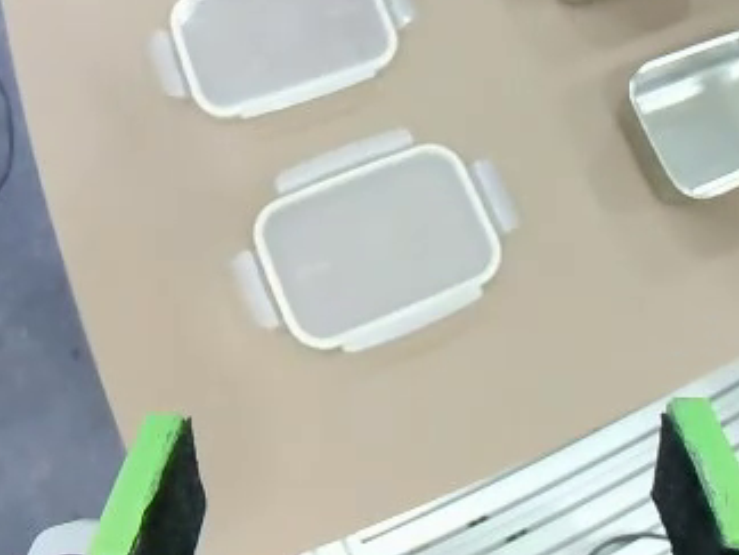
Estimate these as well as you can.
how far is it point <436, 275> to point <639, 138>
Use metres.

distance from point <436, 275> to point <639, 138> is roughly 0.214 metres

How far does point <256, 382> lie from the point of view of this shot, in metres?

Point <256, 382> appears at a camera distance of 0.655 metres.

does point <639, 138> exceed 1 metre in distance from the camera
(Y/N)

N

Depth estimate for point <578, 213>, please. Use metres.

The depth of point <578, 213> is 0.699 metres.

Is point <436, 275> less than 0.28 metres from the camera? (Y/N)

N

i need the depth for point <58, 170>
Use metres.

Looking through the camera, point <58, 170> is about 0.675 metres away.

